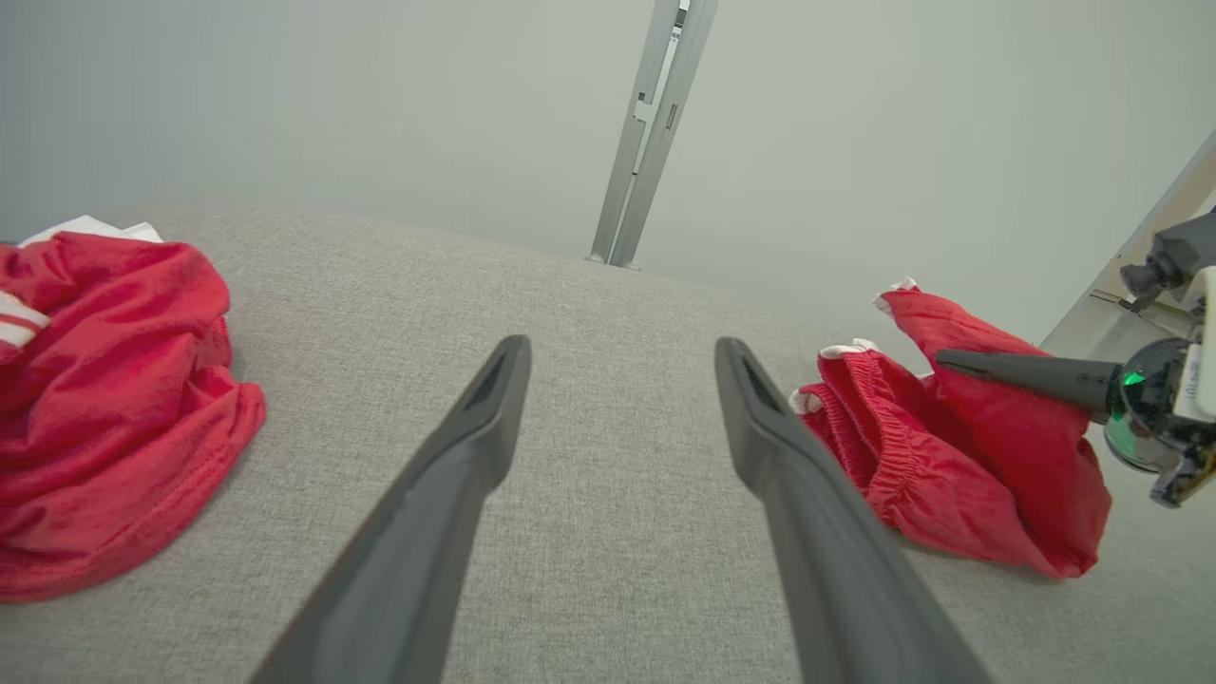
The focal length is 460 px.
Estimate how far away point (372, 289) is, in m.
0.32
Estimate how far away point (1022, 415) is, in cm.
23.8
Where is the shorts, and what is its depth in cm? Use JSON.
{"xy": [950, 456], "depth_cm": 24.1}
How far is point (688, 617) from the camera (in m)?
0.20
